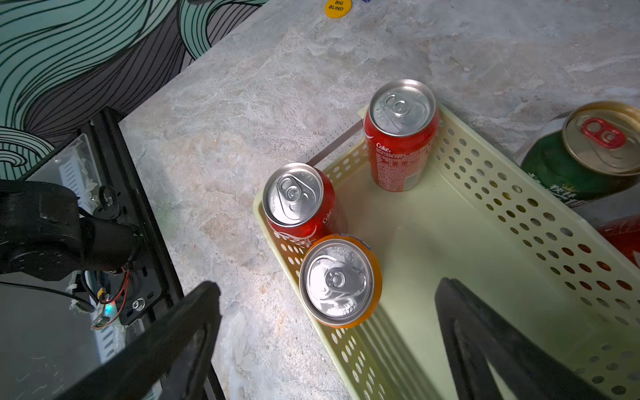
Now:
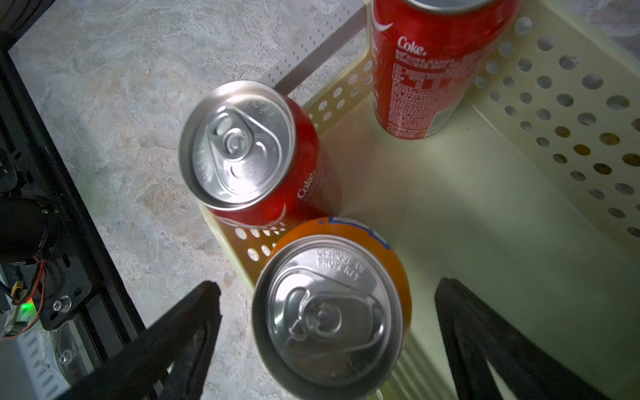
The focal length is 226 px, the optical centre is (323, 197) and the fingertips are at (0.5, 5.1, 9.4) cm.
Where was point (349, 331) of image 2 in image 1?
[349, 285]
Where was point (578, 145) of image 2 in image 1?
[495, 199]
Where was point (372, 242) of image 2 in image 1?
[361, 245]
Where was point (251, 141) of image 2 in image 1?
[301, 193]
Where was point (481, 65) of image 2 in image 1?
[426, 154]
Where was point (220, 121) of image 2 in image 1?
[284, 181]
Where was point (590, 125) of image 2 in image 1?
[496, 187]
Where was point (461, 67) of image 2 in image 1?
[410, 156]
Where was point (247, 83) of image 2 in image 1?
[298, 163]
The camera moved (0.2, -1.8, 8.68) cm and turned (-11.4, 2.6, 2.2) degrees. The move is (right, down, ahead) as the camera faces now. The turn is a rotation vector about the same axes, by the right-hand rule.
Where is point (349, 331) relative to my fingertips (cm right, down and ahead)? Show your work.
Match in image 1: (349, 285)
Lens distortion: small
With the camera's turn undone = (349, 285) rotated by (11.4, -2.6, -2.2) degrees = (340, 235)
Parallax in y = 235 - 331 = -96 px
Pixels from centre = 235 - 197 = 38 px
Depth = (focal length * move down - pixels from centre * move ahead) / parallax = (226 * (-1.8) - 38 * 8.68) / (-96) = (-406.8 - 329.84) / (-96) = -736.64 / (-96) = 7.7 cm
Right of the camera ~ 0.9 cm
Down from the camera ~ 4.3 cm
Offset = (right, down, depth) - fingertips = (0.9, 4.3, 7.7) - (0.5, 5.1, 9.4) = (0.4, -0.8, -1.7) cm
Between the fingers? maybe
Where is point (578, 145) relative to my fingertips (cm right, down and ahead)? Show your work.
Match in image 1: (495, 199)
Lens distortion: small
With the camera's turn undone = (495, 199) rotated by (11.4, -2.6, -2.2) degrees = (482, 148)
Parallax in x = 482 - 578 = -96 px
Pixels from centre = 482 - 323 = 159 px
Depth = (focal length * move right - pixels from centre * move ahead) / parallax = (226 * 0.2 - 159 * 8.68) / (-96) = (45.2 - 1380.12) / (-96) = -1334.92 / (-96) = 13.9 cm
Right of the camera ~ 15.8 cm
Down from the camera ~ -3.0 cm
Offset = (right, down, depth) - fingertips = (15.8, -3.0, 13.9) - (0.5, 5.1, 9.4) = (15.3, -8.1, 4.5) cm
Between the fingers? no
